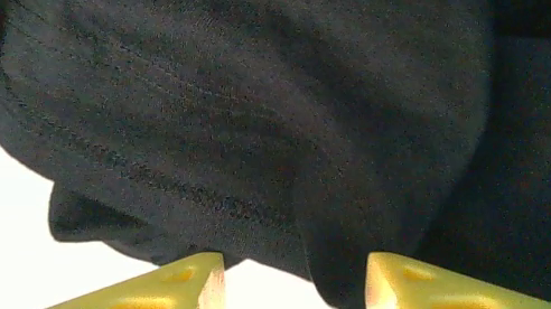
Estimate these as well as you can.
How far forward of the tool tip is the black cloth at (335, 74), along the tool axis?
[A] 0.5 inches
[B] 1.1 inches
[B]
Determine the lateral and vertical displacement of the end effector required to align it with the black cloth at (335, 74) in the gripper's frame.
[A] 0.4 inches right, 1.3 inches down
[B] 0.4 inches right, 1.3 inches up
[B]
